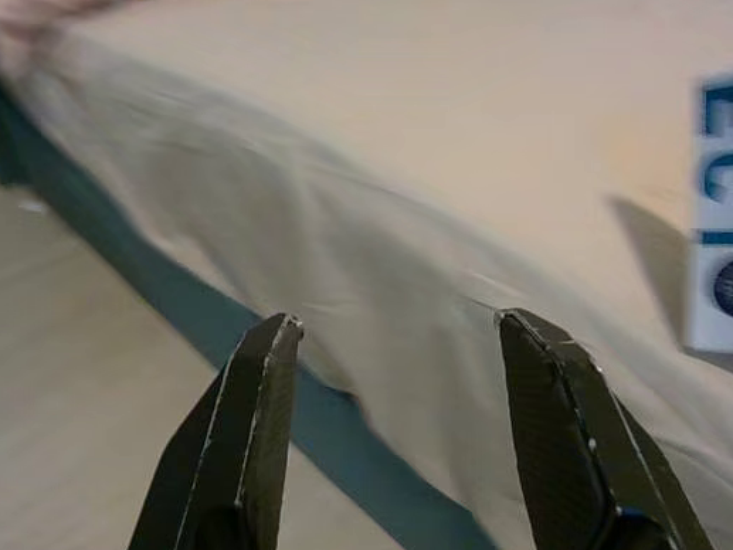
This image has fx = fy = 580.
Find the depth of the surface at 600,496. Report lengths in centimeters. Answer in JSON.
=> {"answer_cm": 6.9}
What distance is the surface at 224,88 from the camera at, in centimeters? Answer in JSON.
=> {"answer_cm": 48.9}
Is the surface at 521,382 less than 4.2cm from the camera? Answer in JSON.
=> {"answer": false}
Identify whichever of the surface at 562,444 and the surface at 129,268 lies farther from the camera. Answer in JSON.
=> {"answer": "surface at 129,268"}
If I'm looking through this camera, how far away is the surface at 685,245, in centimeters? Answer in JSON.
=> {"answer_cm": 35.0}
